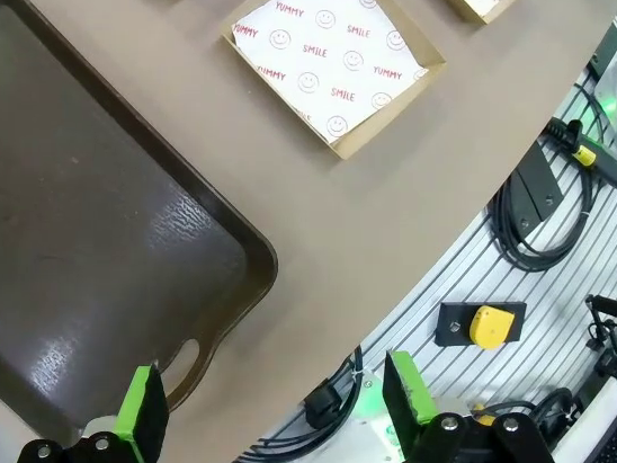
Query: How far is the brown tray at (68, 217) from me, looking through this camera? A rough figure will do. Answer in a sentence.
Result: In camera coordinates, the brown tray at (68, 217) has a depth of 30 cm.
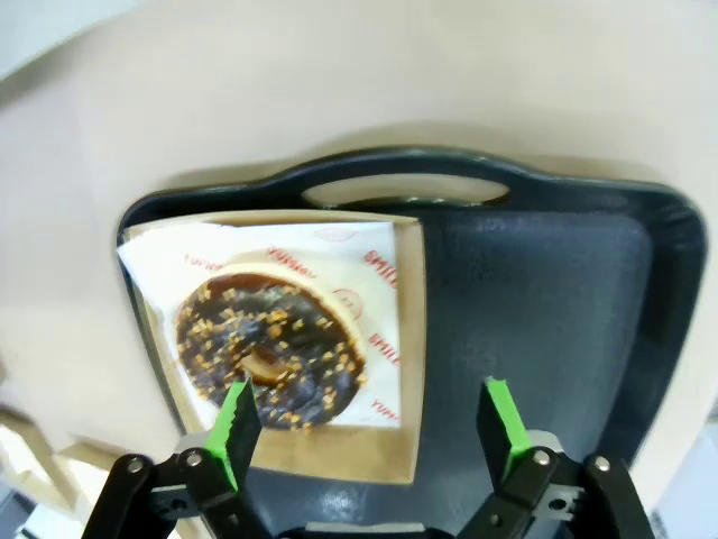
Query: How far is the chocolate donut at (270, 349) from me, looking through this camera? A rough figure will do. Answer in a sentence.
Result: In camera coordinates, the chocolate donut at (270, 349) has a depth of 18 cm.
